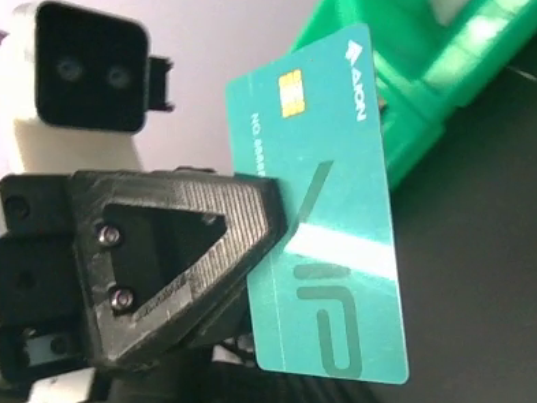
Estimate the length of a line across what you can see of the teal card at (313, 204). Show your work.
Actual size ≈ 8.1 cm
Edge pixels: (296, 52), (333, 378)
Size in pixels = √((333 − 296)² + (378 − 52)²) = 328 px
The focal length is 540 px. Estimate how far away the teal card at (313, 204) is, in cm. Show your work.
Distance from the camera = focal length × actual size ÷ size in pixels = 540 × 8.1 ÷ 328 = 13.3 cm
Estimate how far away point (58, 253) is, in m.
0.175
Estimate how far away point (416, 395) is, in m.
0.320
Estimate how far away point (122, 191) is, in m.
0.164
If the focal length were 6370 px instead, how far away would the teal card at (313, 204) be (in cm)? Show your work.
Distance from the camera = focal length × actual size ÷ size in pixels = 6370 × 8.1 ÷ 328 = 157.3 cm
